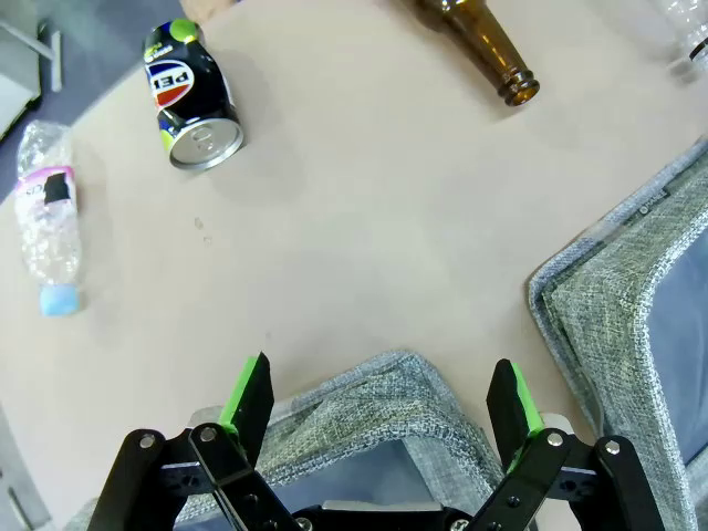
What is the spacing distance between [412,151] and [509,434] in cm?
18.6

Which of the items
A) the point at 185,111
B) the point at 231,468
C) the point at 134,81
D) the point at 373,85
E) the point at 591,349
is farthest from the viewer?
the point at 134,81

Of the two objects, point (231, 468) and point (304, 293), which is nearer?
point (231, 468)

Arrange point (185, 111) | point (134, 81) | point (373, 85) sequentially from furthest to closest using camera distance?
point (134, 81), point (373, 85), point (185, 111)

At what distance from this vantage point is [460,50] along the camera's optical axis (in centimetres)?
24.8

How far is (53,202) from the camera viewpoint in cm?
25.2

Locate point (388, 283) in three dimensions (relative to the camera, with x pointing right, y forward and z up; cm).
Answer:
(2.1, 24.2, -0.7)

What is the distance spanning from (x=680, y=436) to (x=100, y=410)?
43.6cm

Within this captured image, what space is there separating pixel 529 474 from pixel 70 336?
34.4 cm

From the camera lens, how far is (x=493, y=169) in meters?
0.24

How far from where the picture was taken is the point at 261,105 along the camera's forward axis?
0.27 metres

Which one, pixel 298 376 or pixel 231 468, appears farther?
pixel 298 376

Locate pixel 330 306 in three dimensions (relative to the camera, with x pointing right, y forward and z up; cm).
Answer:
(-1.5, 24.6, -2.2)

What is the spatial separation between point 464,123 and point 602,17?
0.559ft

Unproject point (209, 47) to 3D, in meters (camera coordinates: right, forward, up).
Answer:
(-0.119, 0.280, 0.185)

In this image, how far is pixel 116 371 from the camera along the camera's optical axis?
0.876ft

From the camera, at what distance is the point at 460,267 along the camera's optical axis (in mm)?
237

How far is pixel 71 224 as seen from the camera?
10.83 inches

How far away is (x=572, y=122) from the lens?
0.762ft

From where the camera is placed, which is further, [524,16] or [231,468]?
[524,16]

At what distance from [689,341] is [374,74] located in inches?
11.38

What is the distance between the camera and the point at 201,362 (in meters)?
0.26

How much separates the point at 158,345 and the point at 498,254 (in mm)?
239
